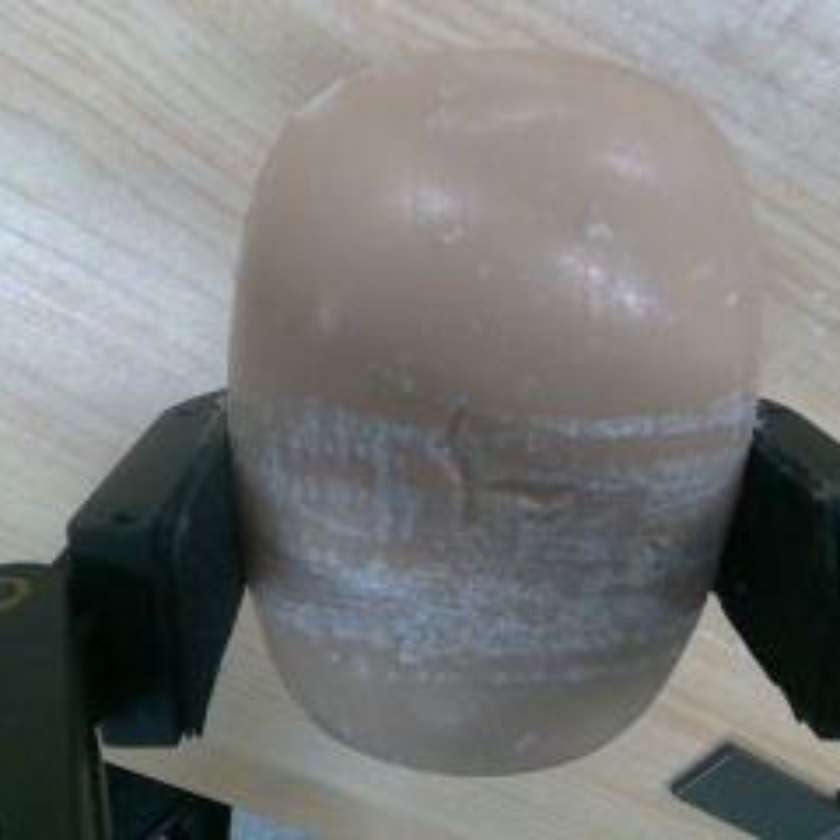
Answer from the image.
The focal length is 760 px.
I'd like to know the width of the soap bar near (488, 400).
5.5 centimetres
